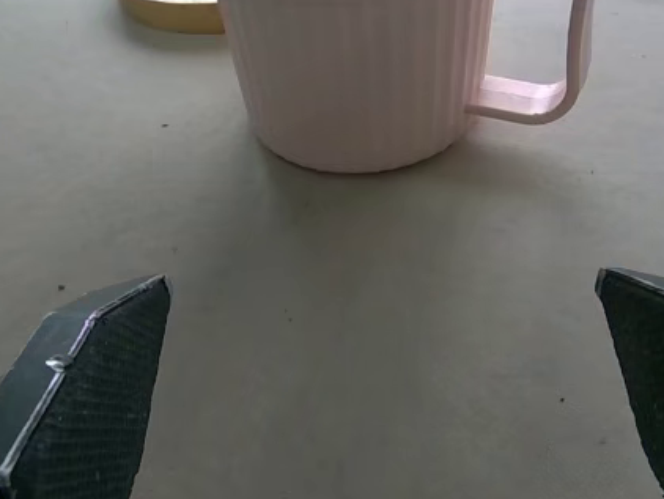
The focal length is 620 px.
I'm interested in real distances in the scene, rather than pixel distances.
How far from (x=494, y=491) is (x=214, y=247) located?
0.292 feet

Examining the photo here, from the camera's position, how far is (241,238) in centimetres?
16.4

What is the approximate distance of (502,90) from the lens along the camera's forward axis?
0.18 m

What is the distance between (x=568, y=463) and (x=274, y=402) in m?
0.06

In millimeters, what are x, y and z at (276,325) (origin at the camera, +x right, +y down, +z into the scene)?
(-13, 17, 143)

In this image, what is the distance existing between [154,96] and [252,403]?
0.13 metres

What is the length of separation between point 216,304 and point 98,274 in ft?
0.12

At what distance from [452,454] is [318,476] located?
1.01 inches

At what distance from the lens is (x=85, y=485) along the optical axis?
70 mm

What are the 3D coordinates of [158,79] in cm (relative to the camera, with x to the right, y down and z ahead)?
(-6.3, -6.1, 22.0)

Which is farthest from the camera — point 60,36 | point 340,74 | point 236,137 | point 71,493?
point 60,36

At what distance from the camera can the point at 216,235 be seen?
16.6 centimetres

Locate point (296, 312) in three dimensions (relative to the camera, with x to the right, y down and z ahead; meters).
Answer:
(-0.008, 0.015, 0.145)

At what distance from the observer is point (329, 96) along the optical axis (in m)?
0.16

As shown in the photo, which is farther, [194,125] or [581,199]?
[194,125]

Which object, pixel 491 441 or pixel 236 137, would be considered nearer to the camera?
pixel 491 441

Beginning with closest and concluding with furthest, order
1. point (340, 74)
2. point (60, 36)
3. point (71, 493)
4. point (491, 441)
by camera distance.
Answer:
point (71, 493) → point (491, 441) → point (340, 74) → point (60, 36)

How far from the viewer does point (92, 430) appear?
0.235 feet

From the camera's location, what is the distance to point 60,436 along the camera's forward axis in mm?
65

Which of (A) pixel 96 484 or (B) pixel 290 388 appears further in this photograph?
(B) pixel 290 388

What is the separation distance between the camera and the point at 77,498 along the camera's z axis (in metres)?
0.07

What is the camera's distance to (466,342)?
5.32 inches
